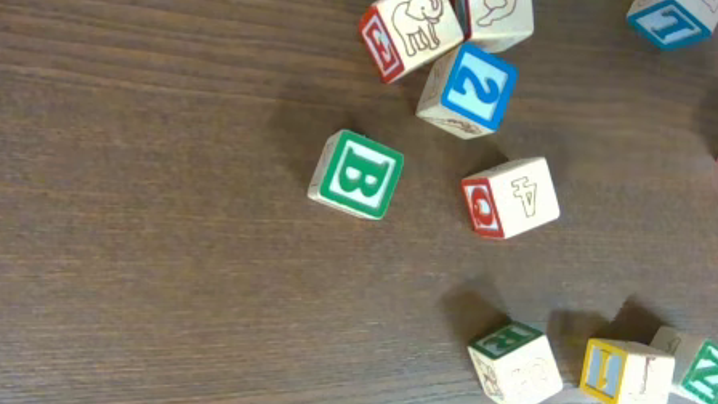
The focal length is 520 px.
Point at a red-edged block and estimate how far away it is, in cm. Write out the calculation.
Position in the image: (375, 32)
Opposite edges: (367, 15), (396, 78)
Size in pixels = sqrt((396 - 367)^2 + (78 - 15)^2) = 69 px
True size ≈ 2.9 cm
Depth = focal length * true size / size in pixels = 520 * 2.9 / 69 = 21.9 cm
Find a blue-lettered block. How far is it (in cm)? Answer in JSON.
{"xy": [681, 0], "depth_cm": 24.4}
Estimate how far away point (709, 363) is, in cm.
26.9
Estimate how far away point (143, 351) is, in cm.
23.4
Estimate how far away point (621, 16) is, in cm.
27.2
